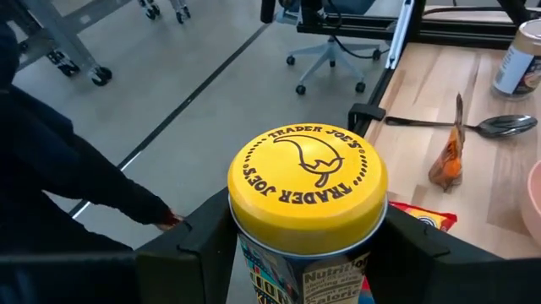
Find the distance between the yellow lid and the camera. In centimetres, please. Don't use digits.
Eight centimetres
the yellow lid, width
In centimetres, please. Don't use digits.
Four centimetres
